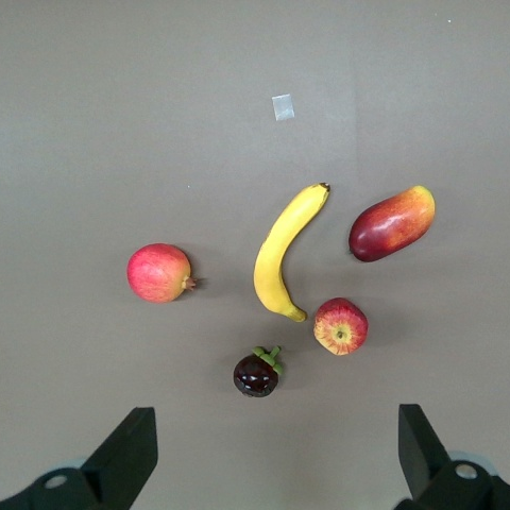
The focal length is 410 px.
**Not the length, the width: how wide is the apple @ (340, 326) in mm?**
70 millimetres

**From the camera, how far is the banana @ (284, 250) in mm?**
539 millimetres

